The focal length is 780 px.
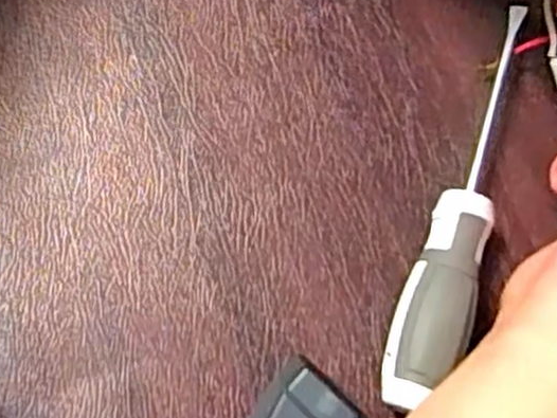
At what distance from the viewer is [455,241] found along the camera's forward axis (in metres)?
0.311

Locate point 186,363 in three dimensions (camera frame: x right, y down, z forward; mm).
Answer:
(-36, 60, 309)

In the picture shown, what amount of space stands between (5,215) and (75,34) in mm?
89

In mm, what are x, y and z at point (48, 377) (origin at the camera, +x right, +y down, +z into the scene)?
(-89, 65, 300)

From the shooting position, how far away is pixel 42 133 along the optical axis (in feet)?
1.075

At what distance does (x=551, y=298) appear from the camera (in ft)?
0.893

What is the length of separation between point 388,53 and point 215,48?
79 mm

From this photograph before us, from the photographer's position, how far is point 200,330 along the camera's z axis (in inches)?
12.33

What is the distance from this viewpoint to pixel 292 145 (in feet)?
1.117

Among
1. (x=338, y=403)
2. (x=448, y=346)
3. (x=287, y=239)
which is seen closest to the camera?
(x=338, y=403)

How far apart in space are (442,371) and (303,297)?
0.198 ft

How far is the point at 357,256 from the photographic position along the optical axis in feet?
1.082

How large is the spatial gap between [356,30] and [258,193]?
3.64 inches

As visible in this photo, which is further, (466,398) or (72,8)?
(72,8)

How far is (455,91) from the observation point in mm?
360

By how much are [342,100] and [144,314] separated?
0.128 meters

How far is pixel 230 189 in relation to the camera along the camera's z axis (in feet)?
1.086

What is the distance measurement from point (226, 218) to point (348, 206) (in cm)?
5.2

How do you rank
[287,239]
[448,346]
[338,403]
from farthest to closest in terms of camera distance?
1. [287,239]
2. [448,346]
3. [338,403]

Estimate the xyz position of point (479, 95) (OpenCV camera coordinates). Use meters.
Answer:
(0.089, -0.051, 0.360)

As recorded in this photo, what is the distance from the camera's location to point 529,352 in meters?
0.268

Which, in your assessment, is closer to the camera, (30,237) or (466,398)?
(466,398)
